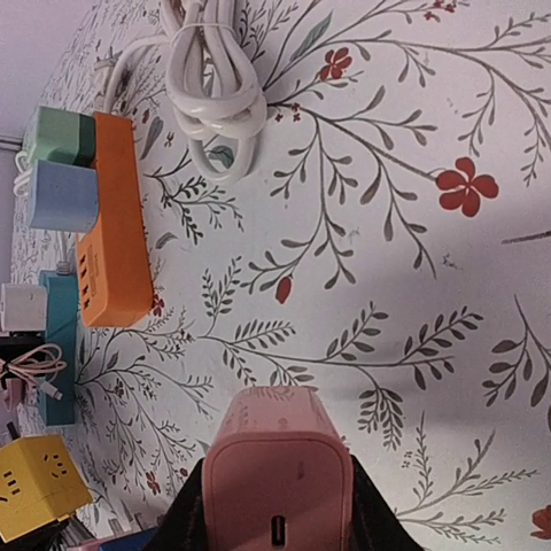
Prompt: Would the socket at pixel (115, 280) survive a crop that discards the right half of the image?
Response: yes

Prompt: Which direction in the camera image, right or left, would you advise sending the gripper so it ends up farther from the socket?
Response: right

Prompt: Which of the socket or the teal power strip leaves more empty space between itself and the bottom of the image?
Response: the socket

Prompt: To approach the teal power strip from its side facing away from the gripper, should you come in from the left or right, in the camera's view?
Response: left

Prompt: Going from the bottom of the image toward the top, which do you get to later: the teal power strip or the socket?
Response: the socket

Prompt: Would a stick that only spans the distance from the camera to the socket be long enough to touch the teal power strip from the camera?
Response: no

